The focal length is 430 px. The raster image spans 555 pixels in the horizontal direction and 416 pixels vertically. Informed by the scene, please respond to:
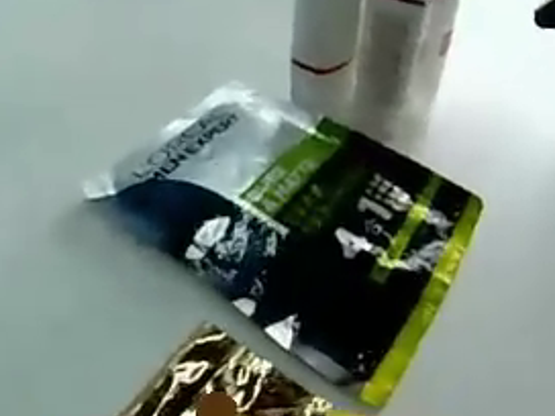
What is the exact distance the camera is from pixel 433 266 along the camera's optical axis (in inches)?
6.94

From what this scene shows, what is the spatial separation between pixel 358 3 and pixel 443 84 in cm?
12.5

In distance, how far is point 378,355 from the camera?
0.148 m

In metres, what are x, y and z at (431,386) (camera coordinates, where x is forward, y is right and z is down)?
(0.142, 0.058, 0.064)

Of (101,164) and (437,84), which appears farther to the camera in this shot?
(437,84)

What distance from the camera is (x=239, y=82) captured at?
0.261m

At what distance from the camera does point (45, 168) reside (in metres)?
0.202

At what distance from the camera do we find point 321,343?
150 millimetres

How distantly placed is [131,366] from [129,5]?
1.108 feet

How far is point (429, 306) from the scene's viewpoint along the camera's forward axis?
0.163 m

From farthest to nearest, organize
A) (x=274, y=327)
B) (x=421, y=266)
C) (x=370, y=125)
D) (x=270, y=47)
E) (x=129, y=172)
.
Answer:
1. (x=270, y=47)
2. (x=370, y=125)
3. (x=129, y=172)
4. (x=421, y=266)
5. (x=274, y=327)

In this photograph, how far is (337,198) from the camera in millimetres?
195

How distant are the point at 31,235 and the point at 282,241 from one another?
0.369 feet

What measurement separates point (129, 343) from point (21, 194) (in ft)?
0.339

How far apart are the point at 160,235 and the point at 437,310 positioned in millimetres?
118

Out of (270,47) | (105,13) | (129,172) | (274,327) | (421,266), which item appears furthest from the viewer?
(105,13)

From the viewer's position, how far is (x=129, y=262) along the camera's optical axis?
168 millimetres

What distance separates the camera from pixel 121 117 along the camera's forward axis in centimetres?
23.3

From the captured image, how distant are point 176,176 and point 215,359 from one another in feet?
0.298

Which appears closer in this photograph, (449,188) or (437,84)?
(449,188)

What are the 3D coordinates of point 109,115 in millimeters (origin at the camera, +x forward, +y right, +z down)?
(233, -96, -55)

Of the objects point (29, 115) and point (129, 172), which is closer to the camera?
point (129, 172)

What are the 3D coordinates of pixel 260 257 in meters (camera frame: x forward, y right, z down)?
(0.171, -0.007, 0.020)
